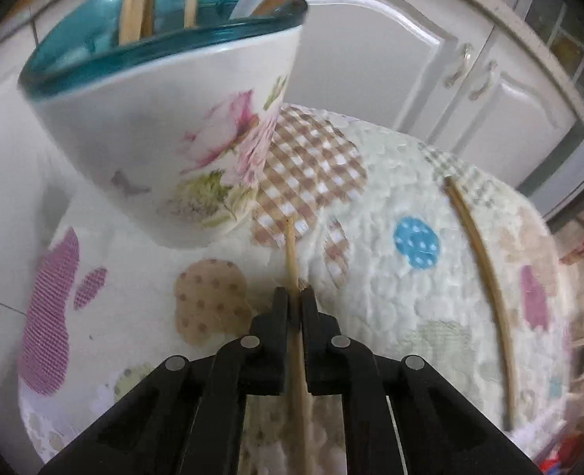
Say how far the point at 479,182 is from the point at 242,106. (in cm)
=> 27.1
Is the wooden chopstick at 291,253 further away from the camera than the quilted cloth at 392,171? Write 1 for yes and 0 for no.
=> 0
Distance of the point at 279,354 from camera < 4 centimetres? Write 1 for yes and 0 for no.
=> 0
Is the camera more than 2 centimetres away from the floral cup at 170,139? Write 1 for yes and 0 for no.
=> 1
Let me know the depth of the point at 242,106. (in cm)
=> 6.3
